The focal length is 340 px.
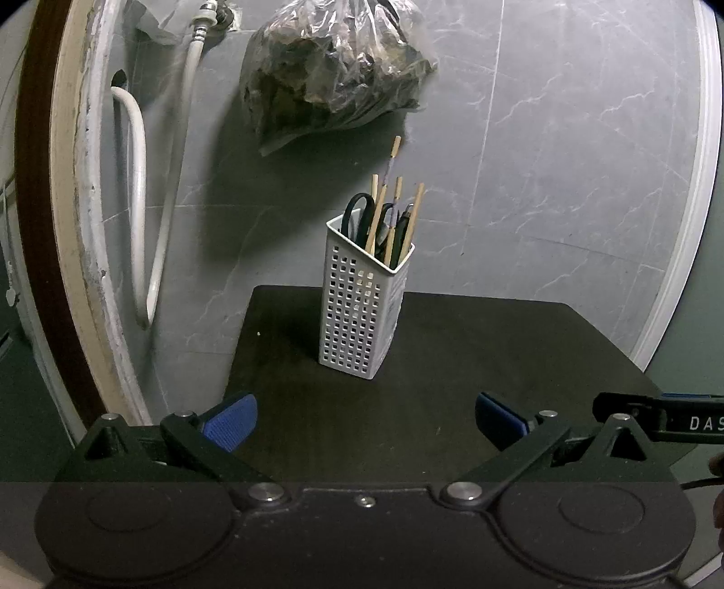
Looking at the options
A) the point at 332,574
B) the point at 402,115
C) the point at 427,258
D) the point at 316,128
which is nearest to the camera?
the point at 332,574

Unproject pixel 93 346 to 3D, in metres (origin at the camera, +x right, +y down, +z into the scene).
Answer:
(-0.436, 0.054, 0.410)

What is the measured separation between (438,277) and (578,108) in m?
0.46

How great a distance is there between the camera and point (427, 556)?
1.60 inches

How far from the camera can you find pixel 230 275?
22.07 inches

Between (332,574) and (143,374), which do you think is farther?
(143,374)

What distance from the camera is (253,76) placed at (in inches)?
11.39

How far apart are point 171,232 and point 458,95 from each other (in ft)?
1.76

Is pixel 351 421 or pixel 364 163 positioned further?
pixel 364 163

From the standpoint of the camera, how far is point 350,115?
362 millimetres

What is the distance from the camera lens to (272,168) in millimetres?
486

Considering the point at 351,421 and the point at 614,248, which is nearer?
the point at 351,421

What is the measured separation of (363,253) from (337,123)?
18.9 centimetres

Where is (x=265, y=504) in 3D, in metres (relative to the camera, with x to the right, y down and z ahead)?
(-0.018, 0.035, 0.052)

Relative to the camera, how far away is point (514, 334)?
1.768 feet

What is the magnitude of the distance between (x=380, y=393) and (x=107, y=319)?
1.459 ft

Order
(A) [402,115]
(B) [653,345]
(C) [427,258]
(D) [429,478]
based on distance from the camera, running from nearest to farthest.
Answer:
(D) [429,478] < (A) [402,115] < (C) [427,258] < (B) [653,345]

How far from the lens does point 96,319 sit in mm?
402

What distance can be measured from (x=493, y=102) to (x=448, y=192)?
19.0cm

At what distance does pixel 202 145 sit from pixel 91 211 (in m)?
0.20

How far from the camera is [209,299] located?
574mm

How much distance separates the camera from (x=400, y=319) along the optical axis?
1.737ft

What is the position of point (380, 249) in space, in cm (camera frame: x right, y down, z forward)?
(1.9, -7.4, 39.5)
